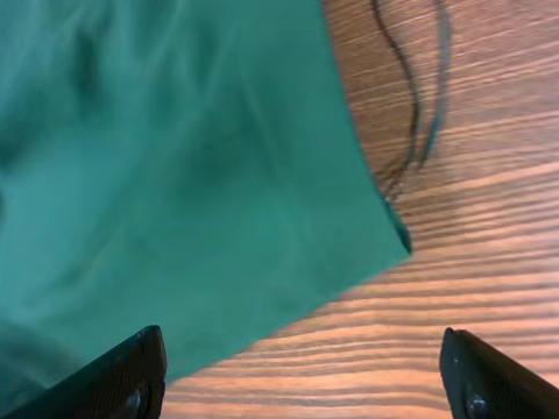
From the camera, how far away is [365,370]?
0.727ft

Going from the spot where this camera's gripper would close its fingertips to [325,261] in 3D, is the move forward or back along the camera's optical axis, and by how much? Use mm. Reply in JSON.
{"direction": "forward", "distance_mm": 117}

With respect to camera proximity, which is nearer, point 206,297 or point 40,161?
point 206,297

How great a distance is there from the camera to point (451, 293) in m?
0.186

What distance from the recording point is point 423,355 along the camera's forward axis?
20.3 centimetres

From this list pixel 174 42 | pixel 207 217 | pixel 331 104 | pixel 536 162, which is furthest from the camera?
pixel 207 217

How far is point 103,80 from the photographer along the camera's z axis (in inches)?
9.46

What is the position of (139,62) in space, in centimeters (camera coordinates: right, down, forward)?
(-8.1, -8.6, 22.6)

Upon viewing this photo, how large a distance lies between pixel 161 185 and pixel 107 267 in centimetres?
8.9

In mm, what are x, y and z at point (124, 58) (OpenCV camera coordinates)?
(-91, -89, 229)

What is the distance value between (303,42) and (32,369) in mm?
384

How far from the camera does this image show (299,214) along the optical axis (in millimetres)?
210

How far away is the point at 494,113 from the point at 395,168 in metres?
0.049

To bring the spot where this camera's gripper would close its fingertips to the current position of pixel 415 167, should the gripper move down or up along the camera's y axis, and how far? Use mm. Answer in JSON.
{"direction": "up", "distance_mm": 55}

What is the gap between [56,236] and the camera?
30.3cm

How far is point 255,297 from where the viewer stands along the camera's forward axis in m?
0.239

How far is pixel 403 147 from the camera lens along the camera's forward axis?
0.176 meters

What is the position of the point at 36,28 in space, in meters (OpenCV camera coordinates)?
(-0.153, -0.115, 0.251)

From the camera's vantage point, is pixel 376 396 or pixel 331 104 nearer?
pixel 331 104

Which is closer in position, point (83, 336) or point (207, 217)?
point (207, 217)

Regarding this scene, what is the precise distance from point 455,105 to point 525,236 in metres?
0.069

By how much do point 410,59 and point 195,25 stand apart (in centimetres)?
11.5

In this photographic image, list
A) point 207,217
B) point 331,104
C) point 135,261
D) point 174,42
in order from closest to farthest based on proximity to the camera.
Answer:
point 331,104 < point 174,42 < point 207,217 < point 135,261

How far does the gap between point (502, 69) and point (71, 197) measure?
280mm

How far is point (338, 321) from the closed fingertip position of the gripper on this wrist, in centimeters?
13.2

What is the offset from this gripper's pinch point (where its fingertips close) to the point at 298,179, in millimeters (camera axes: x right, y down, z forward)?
(3, -51, 110)

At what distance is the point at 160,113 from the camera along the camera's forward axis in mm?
230
